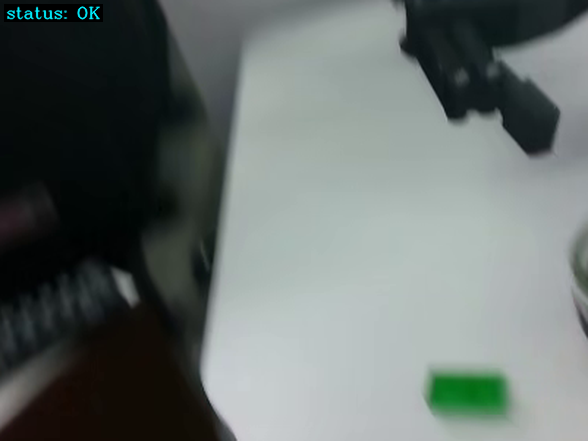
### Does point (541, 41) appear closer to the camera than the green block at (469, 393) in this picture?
no

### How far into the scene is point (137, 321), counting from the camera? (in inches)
32.9 in

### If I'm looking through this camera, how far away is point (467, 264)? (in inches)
17.3 in

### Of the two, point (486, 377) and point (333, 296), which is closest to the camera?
point (486, 377)

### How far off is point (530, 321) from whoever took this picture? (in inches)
15.7 in

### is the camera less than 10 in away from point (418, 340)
no

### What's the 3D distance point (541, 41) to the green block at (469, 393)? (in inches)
11.6 in

